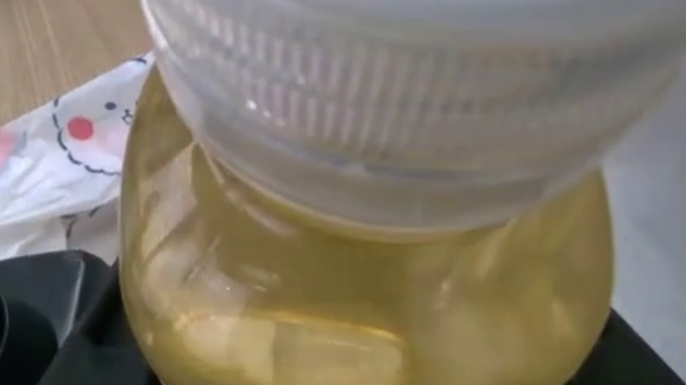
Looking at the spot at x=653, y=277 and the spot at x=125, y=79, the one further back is the spot at x=125, y=79.
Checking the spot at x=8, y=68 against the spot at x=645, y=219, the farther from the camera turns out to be the spot at x=8, y=68.
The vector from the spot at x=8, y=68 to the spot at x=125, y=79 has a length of 20.2 centimetres.
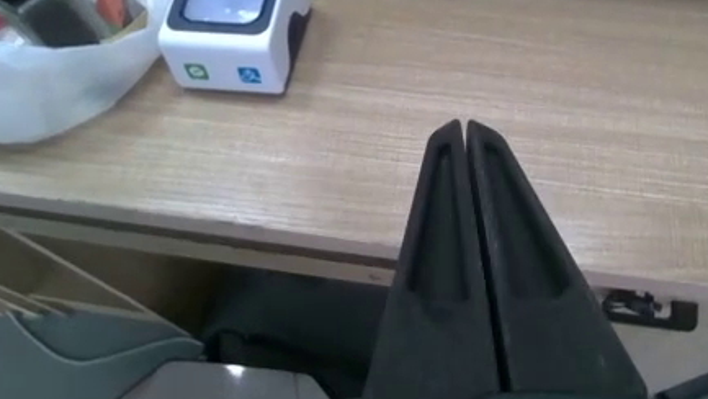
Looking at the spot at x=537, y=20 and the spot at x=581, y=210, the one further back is the spot at x=537, y=20.
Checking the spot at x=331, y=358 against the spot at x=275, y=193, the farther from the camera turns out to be the spot at x=331, y=358.
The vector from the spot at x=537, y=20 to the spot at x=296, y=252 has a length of 29.2 centimetres.
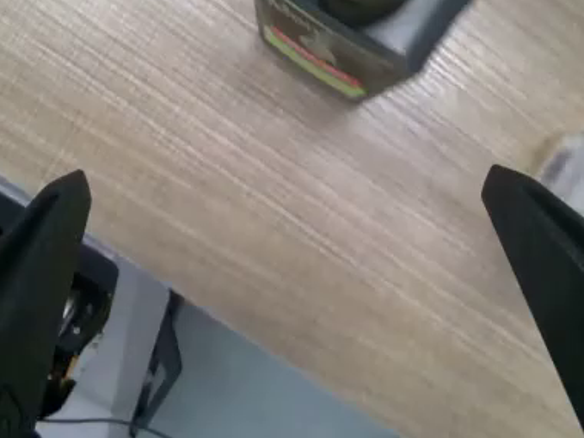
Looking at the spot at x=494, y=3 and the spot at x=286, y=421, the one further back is the spot at x=286, y=421.
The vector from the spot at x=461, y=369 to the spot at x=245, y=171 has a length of 15.3 centimetres.
